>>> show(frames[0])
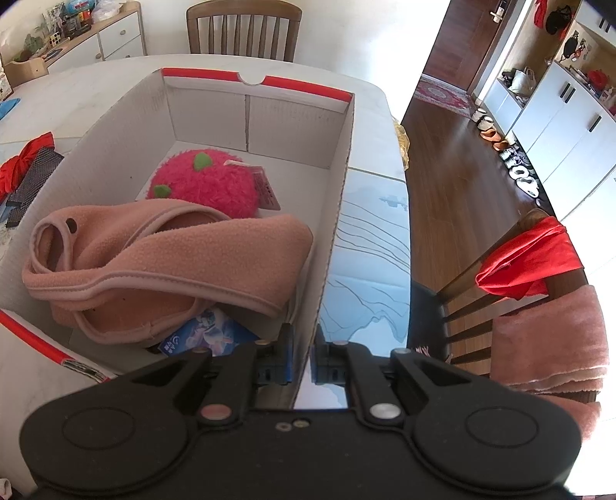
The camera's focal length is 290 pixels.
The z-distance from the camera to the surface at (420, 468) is 4.1 centimeters.
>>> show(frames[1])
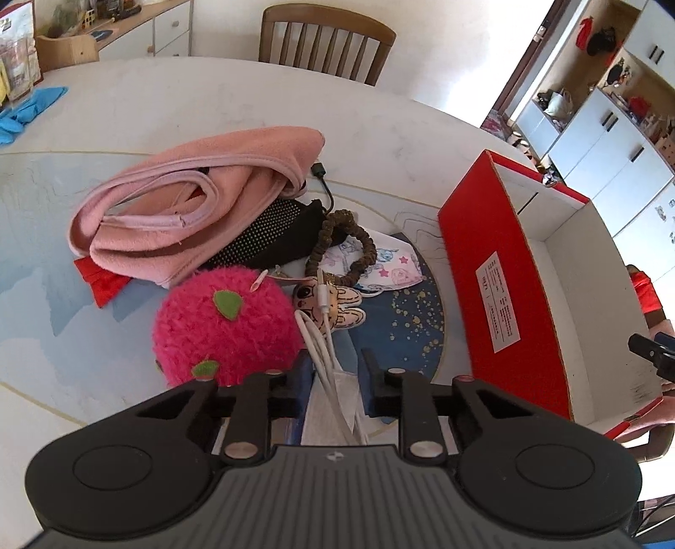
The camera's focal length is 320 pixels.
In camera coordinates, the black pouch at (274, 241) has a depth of 24.3 centimeters.
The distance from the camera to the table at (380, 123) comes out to 43.4 centimeters.
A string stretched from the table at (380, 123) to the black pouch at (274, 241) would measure 30.7 centimeters.
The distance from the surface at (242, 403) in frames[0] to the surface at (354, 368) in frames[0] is 3.6 centimeters.
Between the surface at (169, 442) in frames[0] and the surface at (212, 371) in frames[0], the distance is 3.5 centimeters.
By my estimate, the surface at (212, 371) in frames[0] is 7.9 centimeters from the camera.
